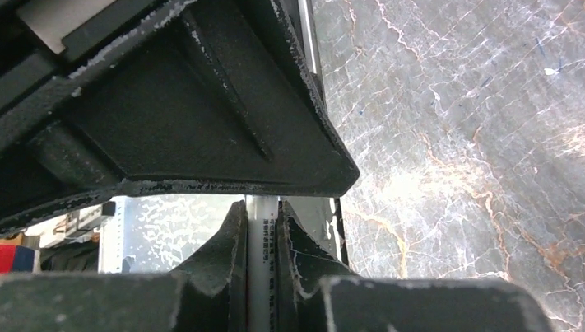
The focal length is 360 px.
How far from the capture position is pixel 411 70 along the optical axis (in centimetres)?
28.0

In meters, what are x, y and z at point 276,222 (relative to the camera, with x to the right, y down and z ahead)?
(-0.005, 0.018, 0.115)

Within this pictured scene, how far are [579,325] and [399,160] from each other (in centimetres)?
13.8

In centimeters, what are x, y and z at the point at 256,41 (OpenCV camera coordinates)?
(-1.0, -3.2, 9.2)

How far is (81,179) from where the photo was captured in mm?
68

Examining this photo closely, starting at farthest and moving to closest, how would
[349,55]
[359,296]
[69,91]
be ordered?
[349,55] > [69,91] > [359,296]

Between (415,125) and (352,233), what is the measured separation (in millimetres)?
98

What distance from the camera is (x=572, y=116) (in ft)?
0.684

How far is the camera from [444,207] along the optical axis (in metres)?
0.248

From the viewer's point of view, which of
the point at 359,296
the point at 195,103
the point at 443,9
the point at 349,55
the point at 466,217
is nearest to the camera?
the point at 359,296

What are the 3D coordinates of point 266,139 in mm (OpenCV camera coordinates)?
(-7, -7, 99)

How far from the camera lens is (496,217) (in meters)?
0.226

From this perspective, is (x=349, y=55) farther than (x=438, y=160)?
Yes

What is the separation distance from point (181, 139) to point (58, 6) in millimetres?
36

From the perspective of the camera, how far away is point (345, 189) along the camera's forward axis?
121 millimetres

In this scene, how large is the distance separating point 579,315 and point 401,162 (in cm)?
13.2

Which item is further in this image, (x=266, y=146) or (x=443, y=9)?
(x=443, y=9)

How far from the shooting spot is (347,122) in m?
0.315

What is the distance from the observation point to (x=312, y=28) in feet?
1.195

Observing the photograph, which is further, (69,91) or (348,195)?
(348,195)

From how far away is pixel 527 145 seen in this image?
0.722 ft

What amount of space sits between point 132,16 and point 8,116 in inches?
1.10
